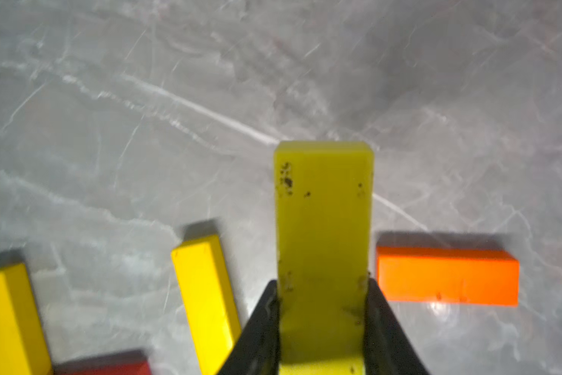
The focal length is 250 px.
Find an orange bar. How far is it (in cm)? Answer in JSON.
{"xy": [420, 274], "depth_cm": 16.9}
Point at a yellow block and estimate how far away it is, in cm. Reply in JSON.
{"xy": [198, 260], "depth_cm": 17.9}
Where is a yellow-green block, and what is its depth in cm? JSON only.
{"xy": [324, 172], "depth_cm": 7.0}
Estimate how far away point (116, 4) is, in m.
0.19
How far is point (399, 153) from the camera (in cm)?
18.0
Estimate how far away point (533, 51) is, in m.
0.17
